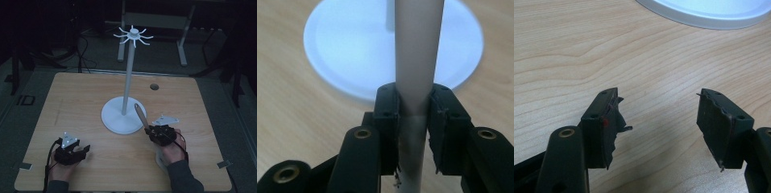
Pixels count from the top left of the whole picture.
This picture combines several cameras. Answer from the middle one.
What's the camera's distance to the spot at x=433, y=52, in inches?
3.1 in.
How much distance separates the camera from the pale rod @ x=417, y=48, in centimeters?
7.5 cm.
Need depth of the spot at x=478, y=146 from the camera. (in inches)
2.5 in.
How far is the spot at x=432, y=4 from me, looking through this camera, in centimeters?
6.7 cm.
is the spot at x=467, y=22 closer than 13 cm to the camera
No.
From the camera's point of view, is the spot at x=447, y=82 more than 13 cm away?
Yes.
